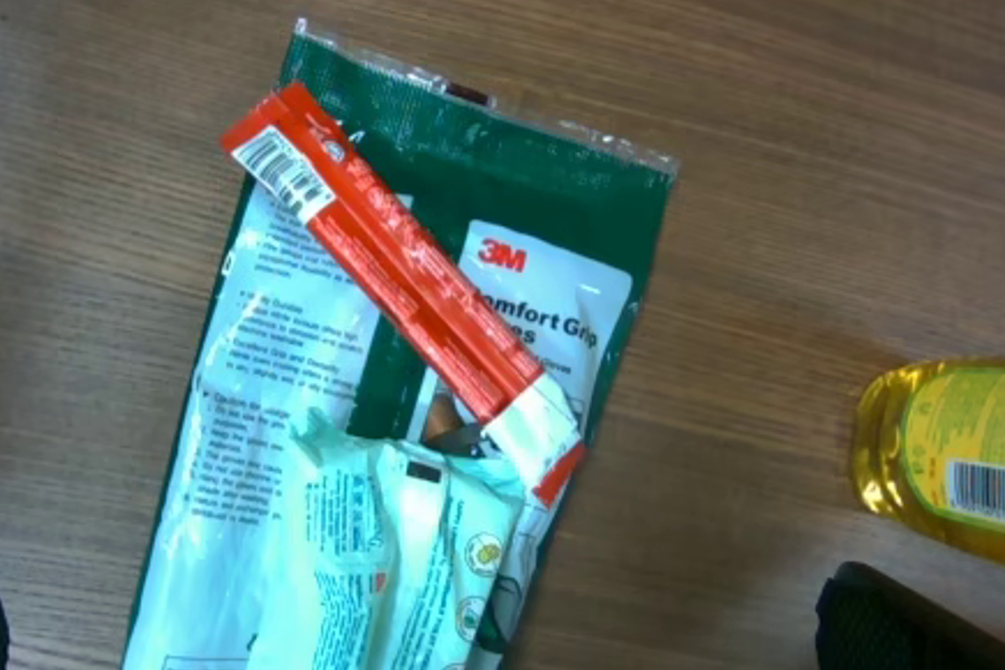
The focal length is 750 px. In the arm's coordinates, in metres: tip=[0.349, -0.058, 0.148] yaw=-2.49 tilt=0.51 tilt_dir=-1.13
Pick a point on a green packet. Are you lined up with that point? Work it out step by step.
Green packet: at (537, 199)
Going straight down, the gripper lands at: (377, 481)
Error right in the image: about 0.055 m
Error up in the image: about 0.092 m
Image right, in the arm's axes = (cos(yaw), sin(yaw)) = (cos(-2.49), sin(-2.49)) = (-0.795, -0.606)
Image up, in the arm's axes = (-sin(yaw), cos(yaw)) = (0.606, -0.795)
Move = error right * image right + error up * image up = 0.055 * (-0.795, -0.606) + 0.092 * (0.606, -0.795) = (0.012, -0.106) m
Goal = tip + move = (0.349, -0.058) + (0.012, -0.106) = (0.361, -0.164) m
Length of the move = sqrt(0.012^2 + (-0.106)^2) = 0.107 m
Lined up (within 0.02 m)? 0.107 >= 0.02, so no
